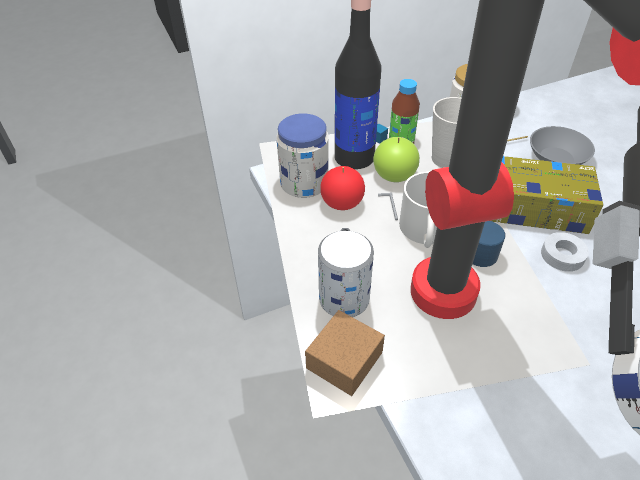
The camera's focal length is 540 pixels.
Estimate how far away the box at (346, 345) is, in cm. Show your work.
True span ≈ 8.7 cm
Edge pixels: (326, 380), (361, 322)
Span in pixels = √((361 − 326)² + (380 − 322)²) = 68 px
Distance = focal length × true span ÷ span in pixels = 540 × 8.7 ÷ 68 = 69.1 cm
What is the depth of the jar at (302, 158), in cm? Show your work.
True span ≈ 14.1 cm
Edge pixels: (302, 113), (302, 197)
Span in pixels = 197 − 113 = 84 px
Distance = focal length × true span ÷ span in pixels = 540 × 14.1 ÷ 84 = 90.6 cm
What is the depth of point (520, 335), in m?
0.747
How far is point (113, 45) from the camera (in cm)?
327.9
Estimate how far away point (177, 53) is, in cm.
320.1
